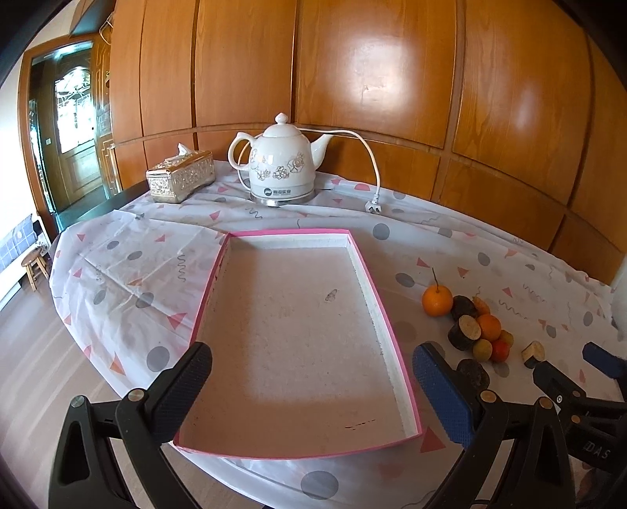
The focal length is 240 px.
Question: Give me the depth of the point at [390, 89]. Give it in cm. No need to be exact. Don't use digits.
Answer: Forty centimetres.

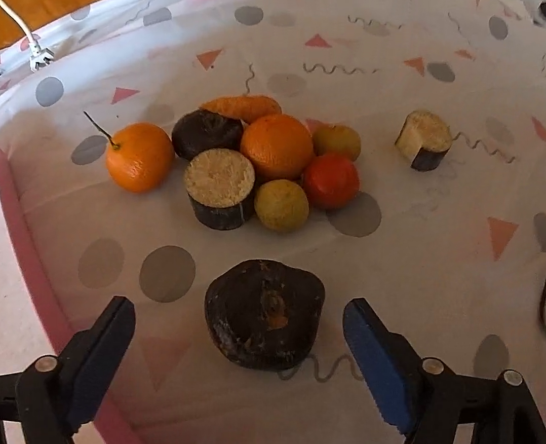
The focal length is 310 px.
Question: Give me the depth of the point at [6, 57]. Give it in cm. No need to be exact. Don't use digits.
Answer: Twenty-eight centimetres.

